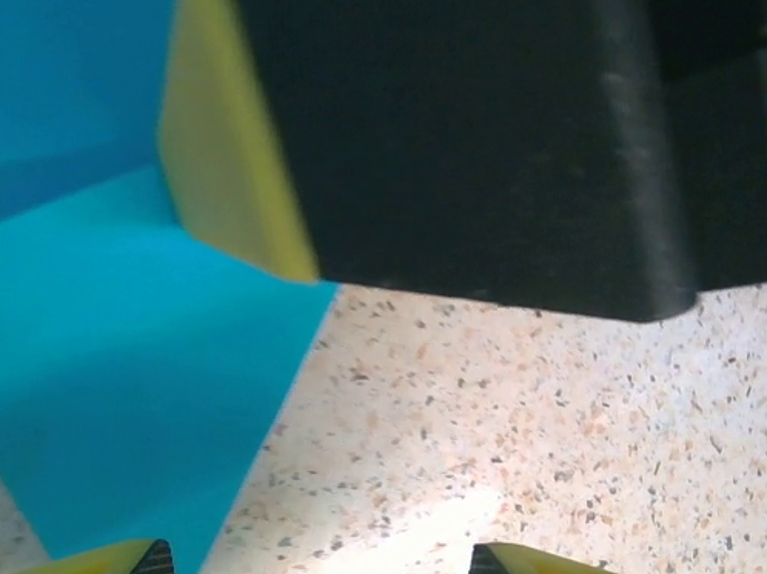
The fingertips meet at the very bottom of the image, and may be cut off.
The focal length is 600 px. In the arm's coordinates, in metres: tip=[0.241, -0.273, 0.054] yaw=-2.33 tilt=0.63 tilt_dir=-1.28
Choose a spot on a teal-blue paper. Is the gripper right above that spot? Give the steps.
Teal-blue paper: pixel (116, 362)
Where the gripper would land: (254, 514)
Offset right in the image ≈ -0.030 m
Offset up in the image ≈ 0.033 m
Image right, in the arm's axes = (cos(yaw), sin(yaw)) = (cos(-2.33), sin(-2.33)) = (-0.688, -0.725)
Image up, in the arm's axes = (-sin(yaw), cos(yaw)) = (0.725, -0.688)
Move = offset right × image right + offset up × image up = -0.030 × (-0.688, -0.725) + 0.033 × (0.725, -0.688) = (0.045, -0.001) m
Target = tip + move = (0.241, -0.273) + (0.045, -0.001) = (0.286, -0.274) m
Distance to move = √(0.045² + (-0.001)²) = 0.045 m
Lined up (within 0.02 m)? 0.045 ≥ 0.02, so no
